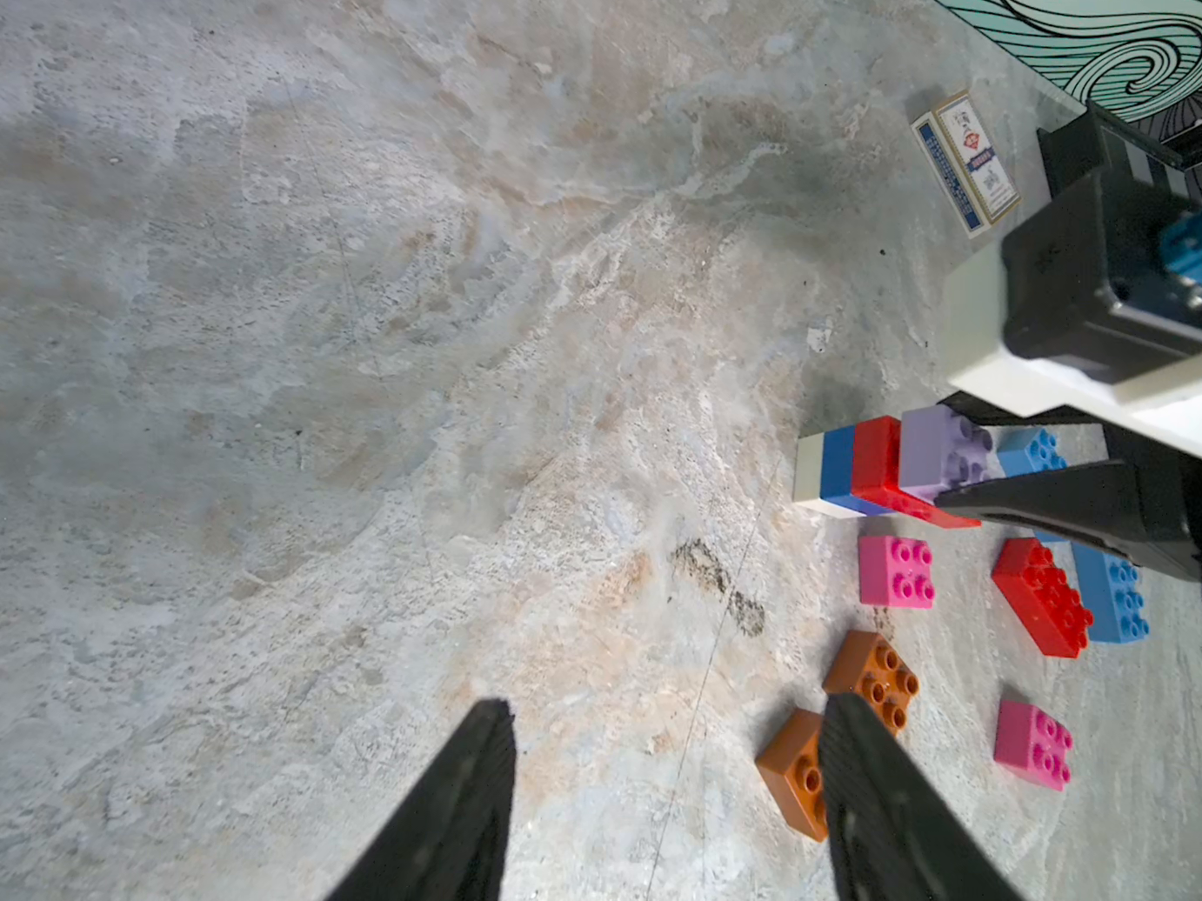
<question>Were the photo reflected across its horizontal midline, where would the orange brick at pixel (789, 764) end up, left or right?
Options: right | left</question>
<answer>right</answer>
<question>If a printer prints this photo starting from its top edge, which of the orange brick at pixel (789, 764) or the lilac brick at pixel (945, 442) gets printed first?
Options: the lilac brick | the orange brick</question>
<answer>the lilac brick</answer>
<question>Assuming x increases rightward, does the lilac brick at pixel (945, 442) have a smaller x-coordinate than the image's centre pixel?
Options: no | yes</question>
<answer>no</answer>
